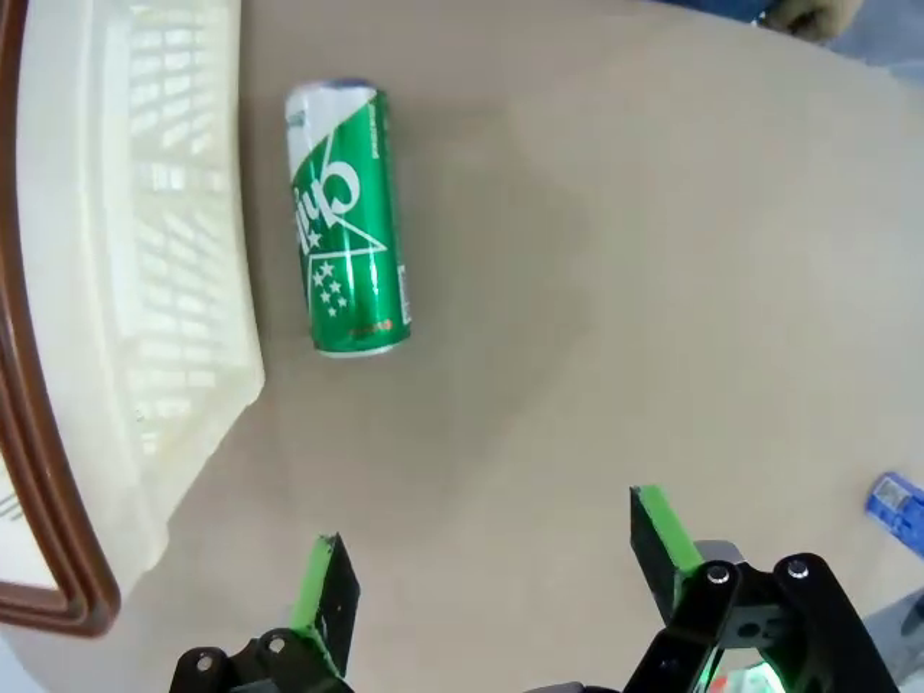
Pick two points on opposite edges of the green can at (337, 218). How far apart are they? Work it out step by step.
Actual size: about 4.8 cm
Opposite edges: (297, 223), (396, 212)
Apparent size = sqrt((396 - 297)^2 + (223 - 212)^2) = 100 px
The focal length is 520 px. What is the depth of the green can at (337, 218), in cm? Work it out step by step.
Distance = focal length * actual size / apparent size = 520 * 4.8 / 100 = 25.0 cm
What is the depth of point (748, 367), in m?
0.33
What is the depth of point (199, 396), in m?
0.22
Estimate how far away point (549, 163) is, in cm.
28.1
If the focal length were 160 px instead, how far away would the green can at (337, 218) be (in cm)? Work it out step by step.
Distance = focal length * actual size / apparent size = 160 * 4.8 / 100 = 7.7 cm
